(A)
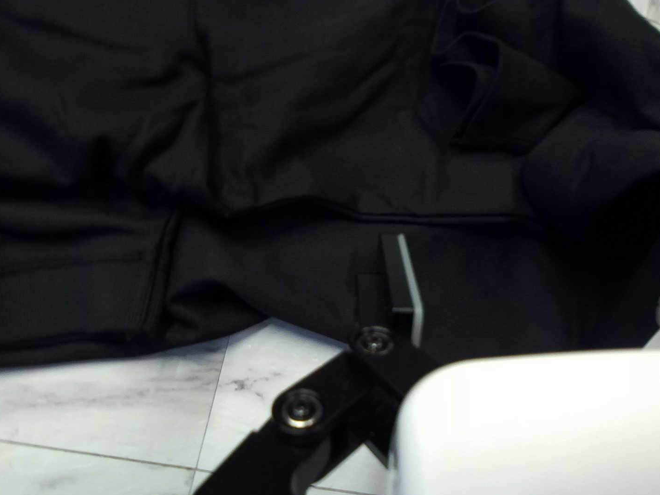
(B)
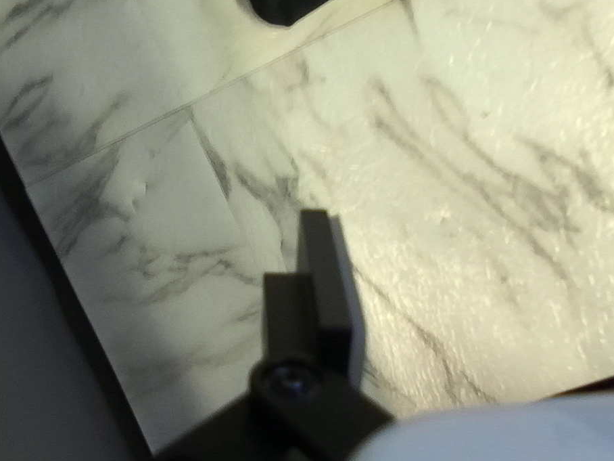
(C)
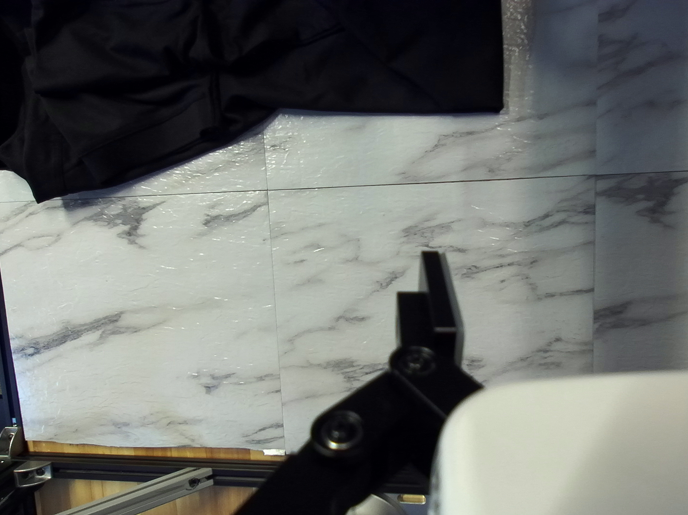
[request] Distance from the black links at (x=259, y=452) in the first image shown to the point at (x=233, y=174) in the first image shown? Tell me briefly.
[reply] That's roughly 14.4 cm.
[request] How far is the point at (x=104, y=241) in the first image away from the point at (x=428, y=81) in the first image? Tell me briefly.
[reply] About 17.9 cm.
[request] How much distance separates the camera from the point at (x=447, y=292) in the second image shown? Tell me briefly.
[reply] The depth is 55.6 cm.
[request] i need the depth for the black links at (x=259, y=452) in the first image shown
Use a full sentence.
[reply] The black links at (x=259, y=452) in the first image shown sits about 8.9 cm away.
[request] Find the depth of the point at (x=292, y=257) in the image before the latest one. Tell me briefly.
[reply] It's roughly 57.0 cm from the lens.
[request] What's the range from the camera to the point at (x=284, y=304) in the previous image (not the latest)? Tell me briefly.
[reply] The depth is 13.0 cm.
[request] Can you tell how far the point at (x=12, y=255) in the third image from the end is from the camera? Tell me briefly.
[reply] 20.1 cm or so.
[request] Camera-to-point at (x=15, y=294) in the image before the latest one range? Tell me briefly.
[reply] Estimated at 56.6 cm.
